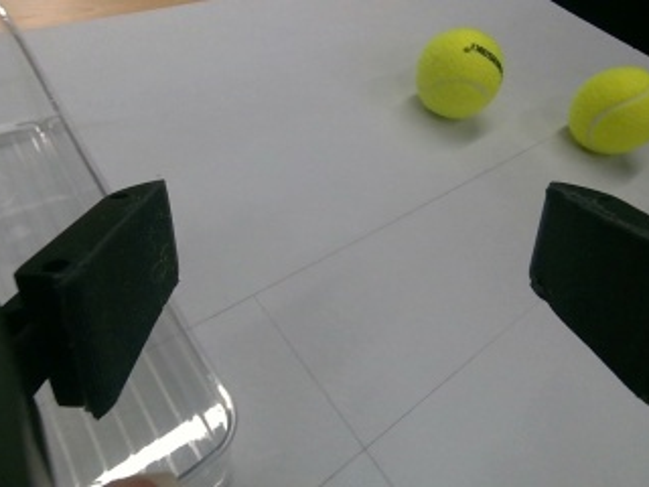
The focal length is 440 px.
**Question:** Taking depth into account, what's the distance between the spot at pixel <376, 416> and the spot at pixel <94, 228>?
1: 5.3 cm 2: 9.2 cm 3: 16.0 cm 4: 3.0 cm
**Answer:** 3

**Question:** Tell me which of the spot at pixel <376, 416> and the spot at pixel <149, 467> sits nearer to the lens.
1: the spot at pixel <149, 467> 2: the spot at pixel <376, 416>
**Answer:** 1

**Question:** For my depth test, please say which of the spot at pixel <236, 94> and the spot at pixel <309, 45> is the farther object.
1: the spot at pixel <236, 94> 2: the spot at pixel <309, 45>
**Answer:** 2

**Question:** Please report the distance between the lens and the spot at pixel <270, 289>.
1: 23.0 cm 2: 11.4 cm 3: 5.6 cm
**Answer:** 1

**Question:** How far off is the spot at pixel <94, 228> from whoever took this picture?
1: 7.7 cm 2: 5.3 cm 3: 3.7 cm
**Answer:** 1

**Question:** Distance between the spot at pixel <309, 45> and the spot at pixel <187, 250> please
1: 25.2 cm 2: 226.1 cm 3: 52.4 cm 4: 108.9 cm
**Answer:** 1

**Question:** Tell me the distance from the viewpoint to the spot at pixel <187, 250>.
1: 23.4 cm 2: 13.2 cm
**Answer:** 1

